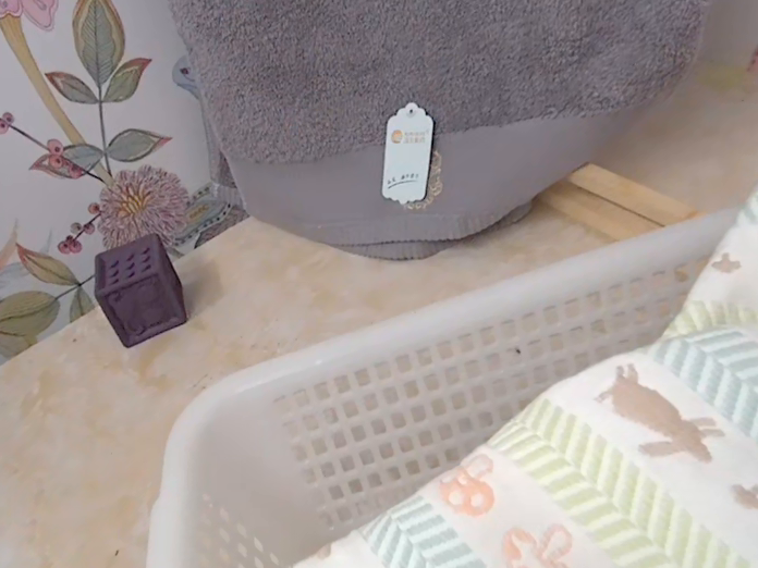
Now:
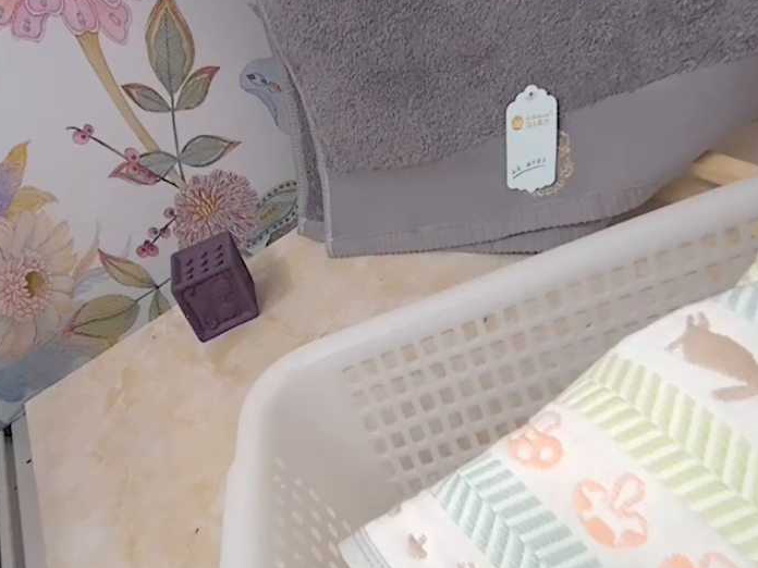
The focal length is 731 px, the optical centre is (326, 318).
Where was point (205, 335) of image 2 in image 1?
[129, 341]
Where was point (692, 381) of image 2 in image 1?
[620, 433]
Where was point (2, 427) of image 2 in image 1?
out of view
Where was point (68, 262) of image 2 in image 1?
out of view
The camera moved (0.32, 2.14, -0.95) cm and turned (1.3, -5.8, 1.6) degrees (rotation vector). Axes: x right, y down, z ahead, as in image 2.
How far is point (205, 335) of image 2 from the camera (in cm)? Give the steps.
In image 1: (129, 341)
Lens distortion: small
With the camera's turn undone = (129, 341) rotated by (-1.3, 5.8, -1.6) degrees = (207, 361)
Shift in y = 361 - 335 = 26 px
Pixels from centre = 361 - 318 = 43 px
Depth = (focal length * move down - pixels from centre * move ahead) / shift = (731 * 2.14 - 43 * (-0.95)) / 26 = (1564.34 - (-40.85)) / 26 = 1605.19 / 26 = 61.7 cm
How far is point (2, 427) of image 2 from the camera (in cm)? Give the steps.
In image 1: out of view, so can't triangulate
Estimated depth: about 69.2 cm
